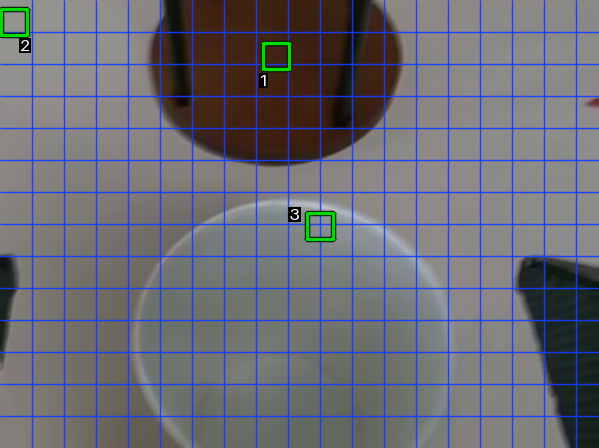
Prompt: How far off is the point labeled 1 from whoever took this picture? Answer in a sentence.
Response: The camera is separated from the point labeled 1 by 32.2 centimetres.

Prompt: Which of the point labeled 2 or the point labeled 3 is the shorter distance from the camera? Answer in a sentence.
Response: Weighing the point labeled 2 against the point labeled 3 for camera distance, the nearer is the point labeled 3.

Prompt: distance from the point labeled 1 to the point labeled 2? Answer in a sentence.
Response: The point labeled 2 lies at a distance from the point labeled 1 of about 12.3 centimetres.

